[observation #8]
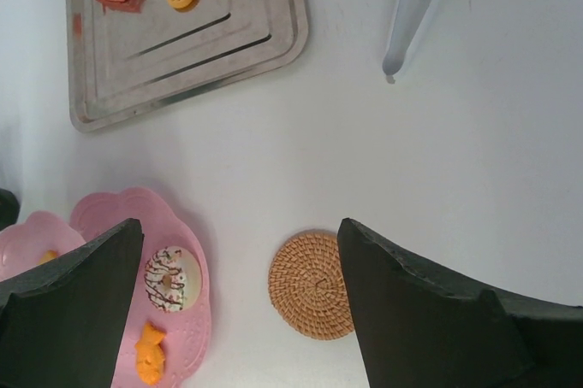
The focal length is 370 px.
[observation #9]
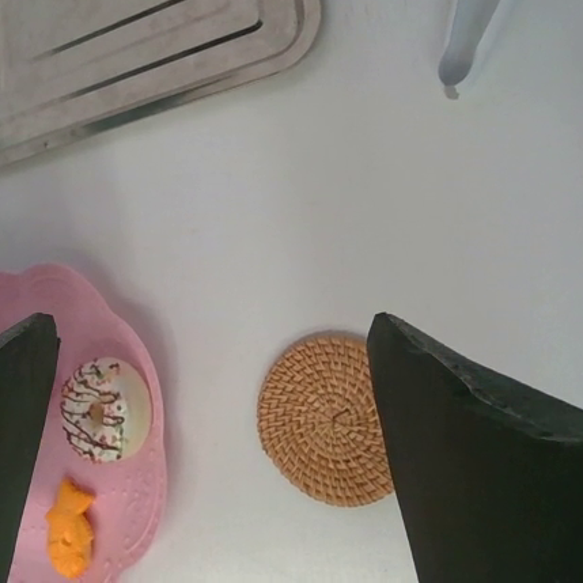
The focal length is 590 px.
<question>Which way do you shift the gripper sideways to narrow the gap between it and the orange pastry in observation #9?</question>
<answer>left</answer>
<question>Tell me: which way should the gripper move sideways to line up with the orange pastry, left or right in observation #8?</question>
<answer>left</answer>
